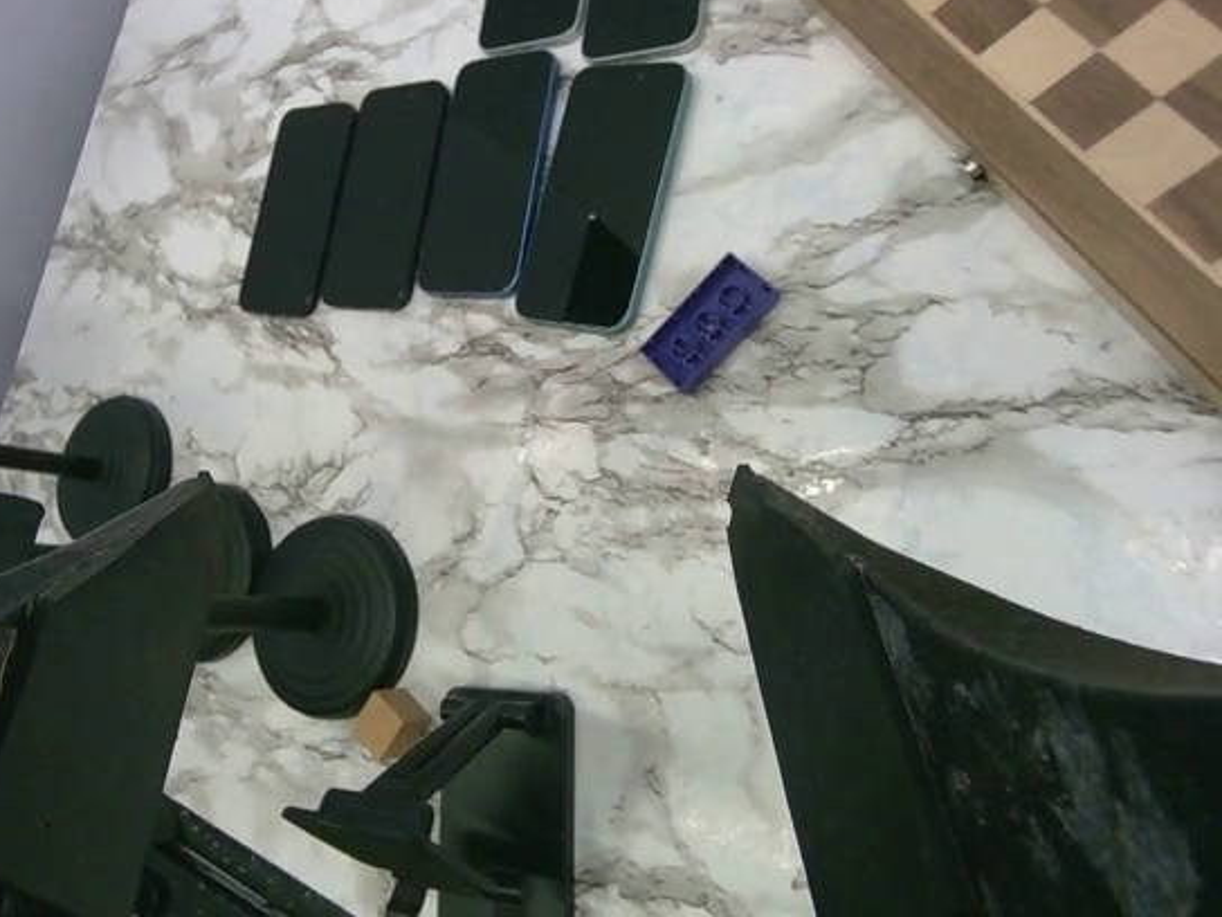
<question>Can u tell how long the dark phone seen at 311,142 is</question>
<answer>5.7 inches.</answer>
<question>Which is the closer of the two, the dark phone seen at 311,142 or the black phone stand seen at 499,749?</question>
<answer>The black phone stand.</answer>
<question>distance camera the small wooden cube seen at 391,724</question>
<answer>17.3 inches.</answer>
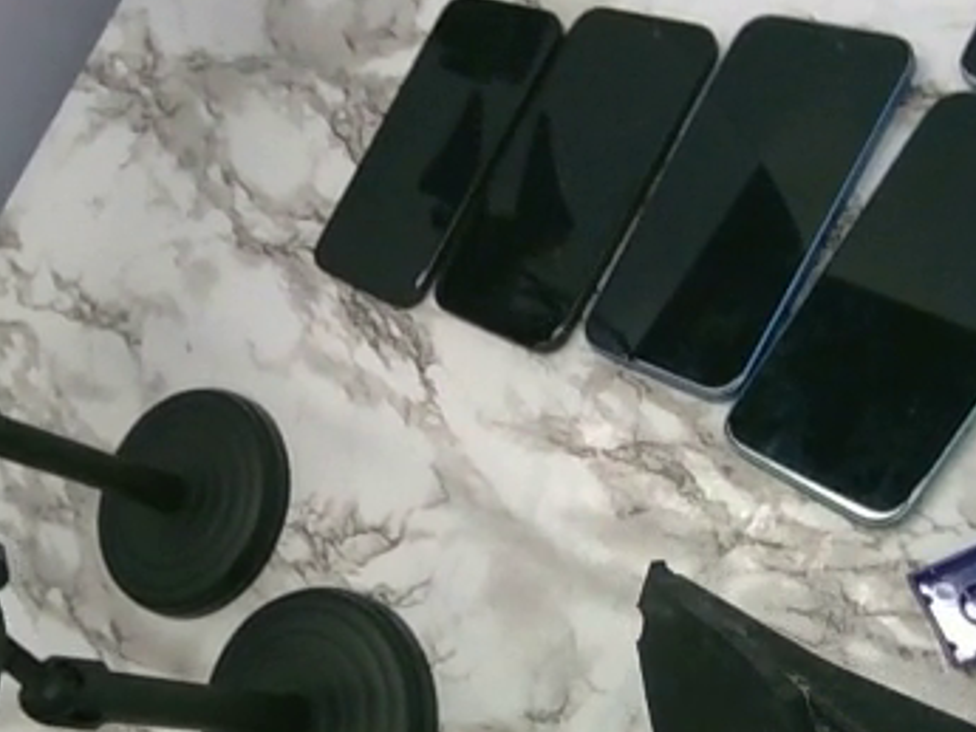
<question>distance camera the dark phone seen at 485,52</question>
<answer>20.0 inches.</answer>
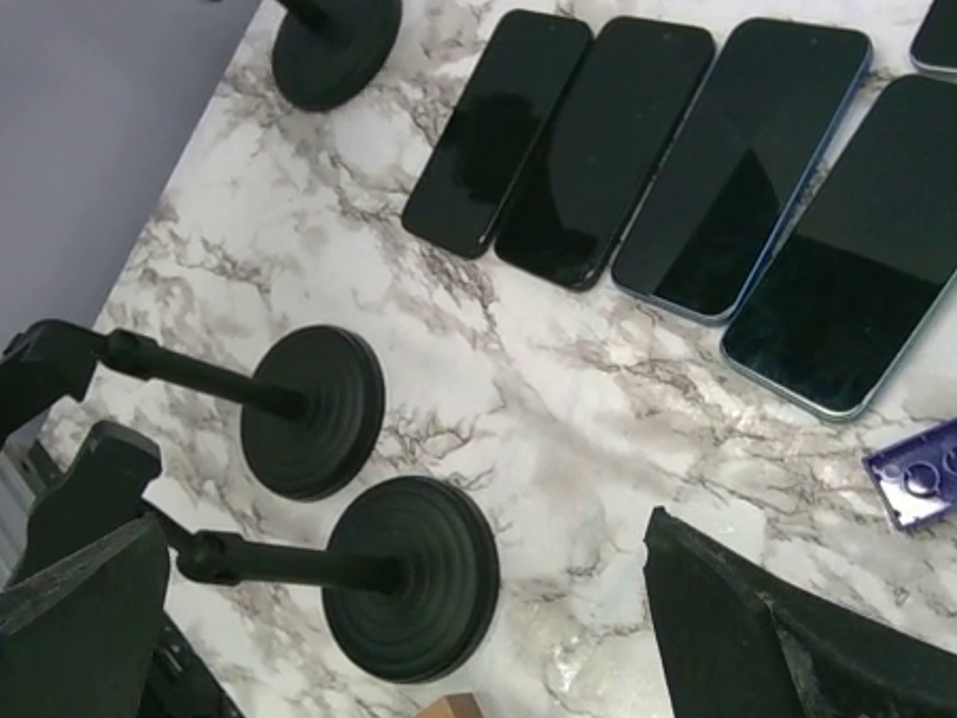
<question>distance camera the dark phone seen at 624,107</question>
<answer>17.3 inches.</answer>
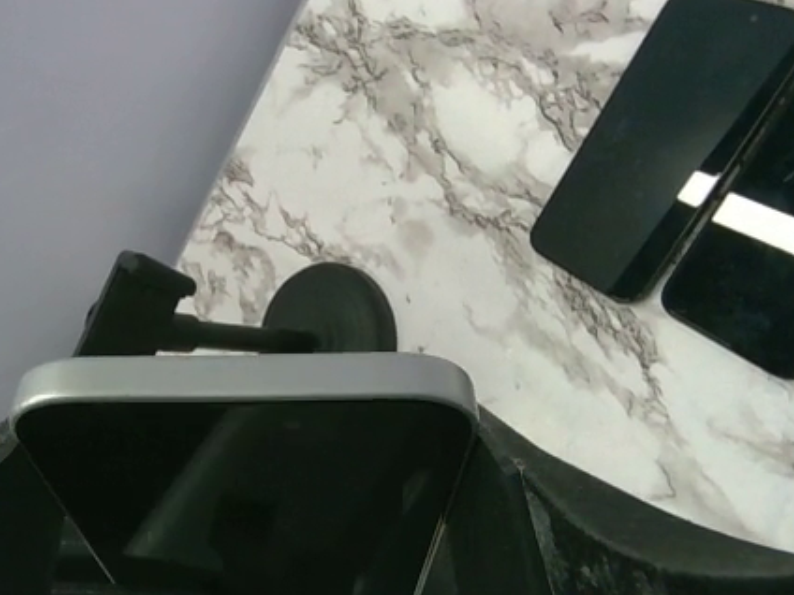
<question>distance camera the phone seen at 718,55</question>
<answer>13.3 inches.</answer>
